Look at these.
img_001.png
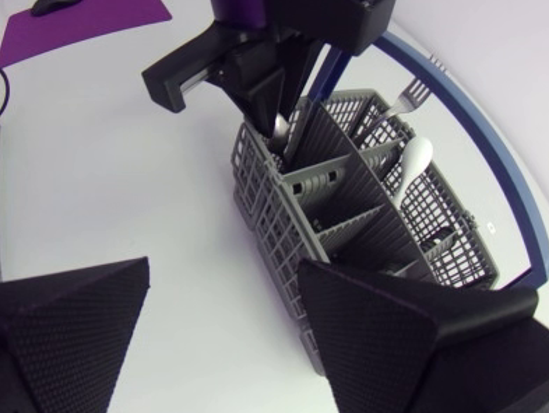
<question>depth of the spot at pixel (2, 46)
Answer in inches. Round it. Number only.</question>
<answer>15</answer>
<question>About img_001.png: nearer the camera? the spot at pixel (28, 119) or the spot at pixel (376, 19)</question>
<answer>spot at pixel (376, 19)</answer>
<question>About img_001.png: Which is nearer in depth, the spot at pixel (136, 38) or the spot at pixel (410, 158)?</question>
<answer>spot at pixel (410, 158)</answer>
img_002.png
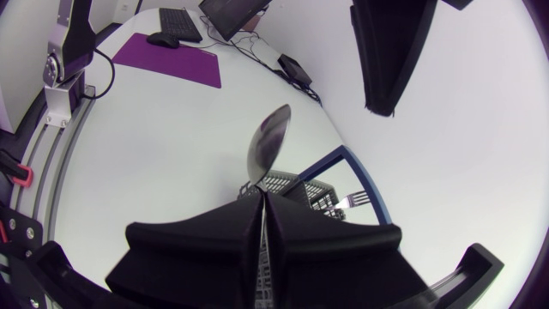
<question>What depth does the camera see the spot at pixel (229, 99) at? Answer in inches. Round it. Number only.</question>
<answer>22</answer>
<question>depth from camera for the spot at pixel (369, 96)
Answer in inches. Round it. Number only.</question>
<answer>4</answer>
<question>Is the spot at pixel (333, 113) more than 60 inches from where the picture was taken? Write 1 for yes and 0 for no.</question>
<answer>0</answer>
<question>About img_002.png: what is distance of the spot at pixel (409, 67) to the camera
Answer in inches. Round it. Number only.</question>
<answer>3</answer>
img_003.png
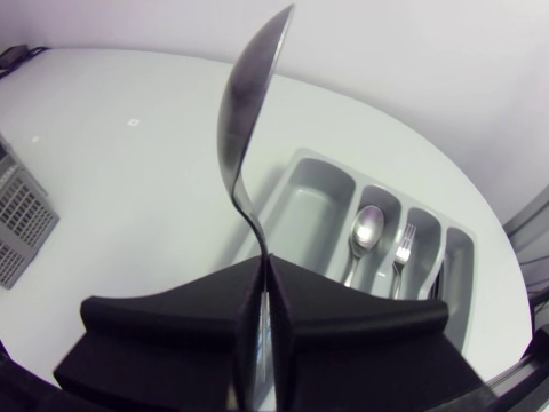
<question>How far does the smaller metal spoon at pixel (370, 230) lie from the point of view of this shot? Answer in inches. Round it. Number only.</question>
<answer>12</answer>
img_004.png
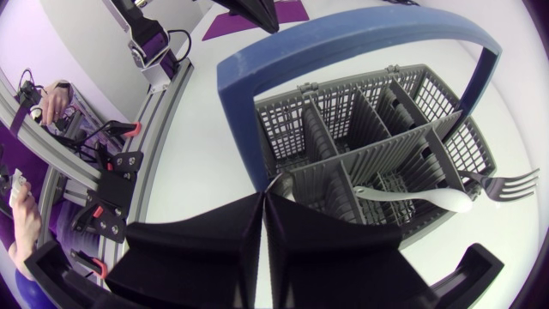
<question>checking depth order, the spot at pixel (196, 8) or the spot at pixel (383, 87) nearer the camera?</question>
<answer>spot at pixel (383, 87)</answer>
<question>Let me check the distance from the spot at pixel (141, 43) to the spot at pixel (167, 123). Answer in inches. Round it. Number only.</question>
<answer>7</answer>
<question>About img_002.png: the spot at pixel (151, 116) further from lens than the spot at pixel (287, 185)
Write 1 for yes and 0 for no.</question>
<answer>1</answer>
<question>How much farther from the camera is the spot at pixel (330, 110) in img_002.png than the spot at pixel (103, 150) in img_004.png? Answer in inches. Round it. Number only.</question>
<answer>26</answer>
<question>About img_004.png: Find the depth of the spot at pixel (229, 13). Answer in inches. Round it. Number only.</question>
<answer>25</answer>
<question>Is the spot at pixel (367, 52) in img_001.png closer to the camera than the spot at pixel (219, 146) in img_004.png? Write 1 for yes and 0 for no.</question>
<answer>0</answer>
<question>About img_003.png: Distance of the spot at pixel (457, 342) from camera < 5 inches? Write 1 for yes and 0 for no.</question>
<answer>0</answer>
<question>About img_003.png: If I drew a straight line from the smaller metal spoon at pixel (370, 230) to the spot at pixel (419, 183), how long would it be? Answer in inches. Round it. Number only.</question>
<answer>7</answer>
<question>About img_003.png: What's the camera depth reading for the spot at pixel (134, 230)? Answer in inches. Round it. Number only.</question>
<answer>11</answer>
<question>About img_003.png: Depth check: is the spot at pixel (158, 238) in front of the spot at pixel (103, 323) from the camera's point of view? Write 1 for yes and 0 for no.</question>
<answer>0</answer>
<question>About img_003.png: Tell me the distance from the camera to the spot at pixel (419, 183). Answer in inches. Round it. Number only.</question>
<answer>16</answer>
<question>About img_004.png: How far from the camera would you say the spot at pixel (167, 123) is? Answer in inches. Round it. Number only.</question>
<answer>14</answer>
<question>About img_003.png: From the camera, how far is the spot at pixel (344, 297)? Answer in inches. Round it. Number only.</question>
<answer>2</answer>
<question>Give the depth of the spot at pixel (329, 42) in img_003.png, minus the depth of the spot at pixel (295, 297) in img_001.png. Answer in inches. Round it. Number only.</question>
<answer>7</answer>
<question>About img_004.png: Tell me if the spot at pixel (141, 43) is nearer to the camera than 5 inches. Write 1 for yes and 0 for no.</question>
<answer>0</answer>
